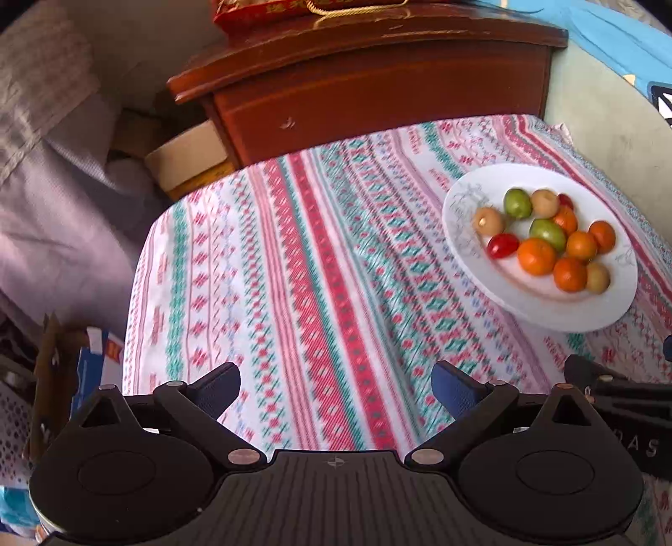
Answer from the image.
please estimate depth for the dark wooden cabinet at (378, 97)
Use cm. Depth: 29.3 cm.
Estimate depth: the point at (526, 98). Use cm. 32.2 cm, roughly.
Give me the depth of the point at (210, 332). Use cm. The point at (210, 332) sits about 24.6 cm away.
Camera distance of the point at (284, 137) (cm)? I'd estimate 30.8 cm.
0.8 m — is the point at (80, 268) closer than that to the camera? yes
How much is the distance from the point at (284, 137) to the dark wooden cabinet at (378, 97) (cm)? That's roughly 11.2 cm.
